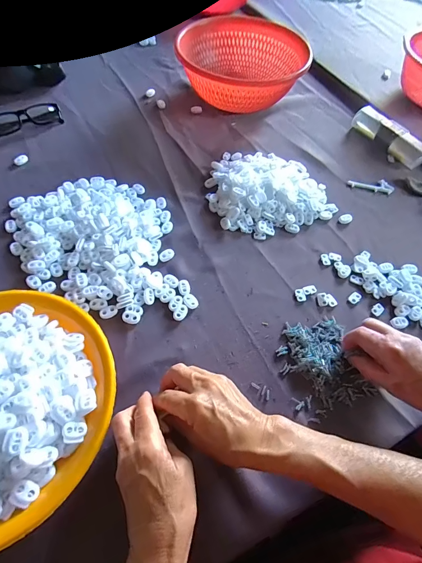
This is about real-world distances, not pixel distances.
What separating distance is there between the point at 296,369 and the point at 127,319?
21.6cm

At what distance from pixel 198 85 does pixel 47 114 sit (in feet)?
0.975

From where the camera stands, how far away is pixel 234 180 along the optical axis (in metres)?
0.511

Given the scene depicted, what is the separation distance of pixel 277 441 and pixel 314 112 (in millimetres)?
684

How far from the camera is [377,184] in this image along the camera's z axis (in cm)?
56.9

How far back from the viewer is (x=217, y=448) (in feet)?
0.915

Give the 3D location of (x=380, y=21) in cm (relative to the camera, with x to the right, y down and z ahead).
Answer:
(51.7, -79.5, 95.9)

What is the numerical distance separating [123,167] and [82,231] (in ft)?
0.560

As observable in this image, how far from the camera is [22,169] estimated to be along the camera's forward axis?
1.760 ft

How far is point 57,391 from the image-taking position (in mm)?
313

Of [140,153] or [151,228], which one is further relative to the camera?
[140,153]

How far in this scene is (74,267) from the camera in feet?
1.420

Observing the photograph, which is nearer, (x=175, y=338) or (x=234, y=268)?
(x=175, y=338)

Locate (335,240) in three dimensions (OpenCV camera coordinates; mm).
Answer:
(196, -65, 495)

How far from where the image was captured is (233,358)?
1.258 feet

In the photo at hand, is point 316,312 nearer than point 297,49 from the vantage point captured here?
Yes

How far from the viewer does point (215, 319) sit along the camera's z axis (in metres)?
0.408

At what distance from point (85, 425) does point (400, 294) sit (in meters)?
0.426

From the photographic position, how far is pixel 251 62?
0.755 m

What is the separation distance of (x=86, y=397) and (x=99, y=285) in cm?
14.9

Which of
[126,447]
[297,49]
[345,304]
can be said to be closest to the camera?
[126,447]

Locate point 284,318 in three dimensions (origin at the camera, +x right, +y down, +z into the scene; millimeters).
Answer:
(98, 49, 415)

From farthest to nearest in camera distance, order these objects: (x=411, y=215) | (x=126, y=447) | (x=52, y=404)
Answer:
(x=411, y=215), (x=52, y=404), (x=126, y=447)
